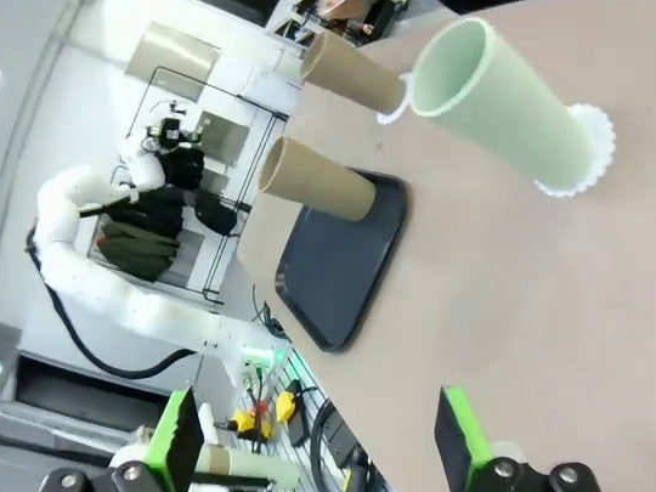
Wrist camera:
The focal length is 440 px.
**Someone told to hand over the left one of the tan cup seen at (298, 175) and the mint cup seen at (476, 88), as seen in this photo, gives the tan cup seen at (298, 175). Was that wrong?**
No

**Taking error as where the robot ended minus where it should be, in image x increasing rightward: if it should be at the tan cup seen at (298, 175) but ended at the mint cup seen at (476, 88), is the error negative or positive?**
Positive

